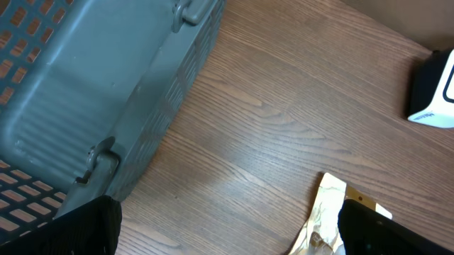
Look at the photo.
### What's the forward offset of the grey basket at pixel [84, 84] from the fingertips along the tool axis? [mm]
315

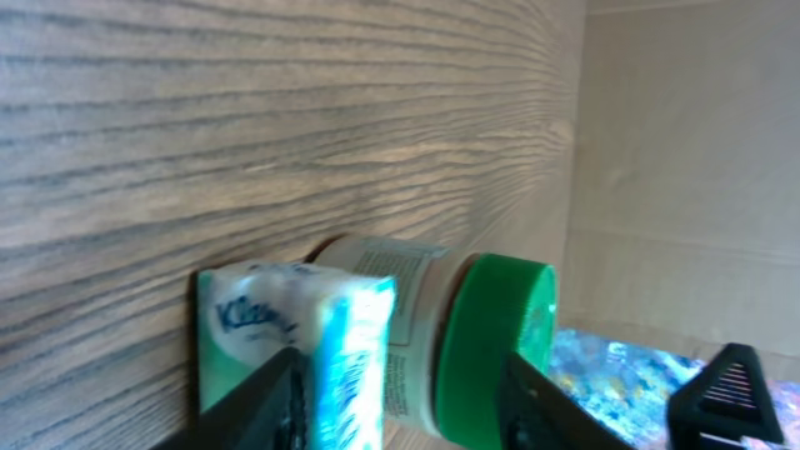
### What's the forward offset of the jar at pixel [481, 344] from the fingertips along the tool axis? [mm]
19

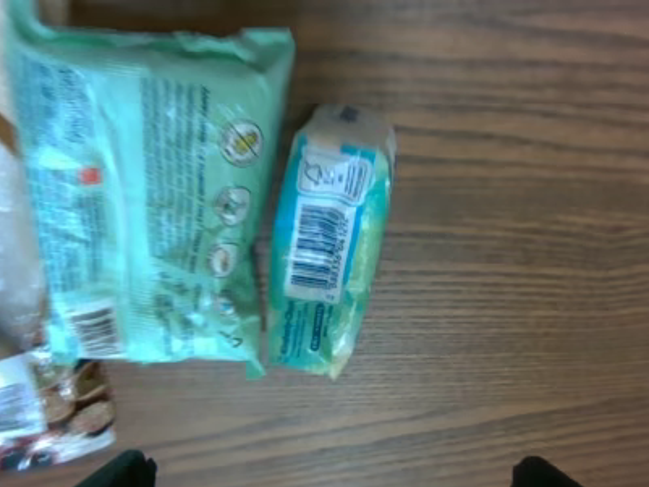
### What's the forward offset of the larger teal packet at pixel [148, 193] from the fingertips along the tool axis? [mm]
80

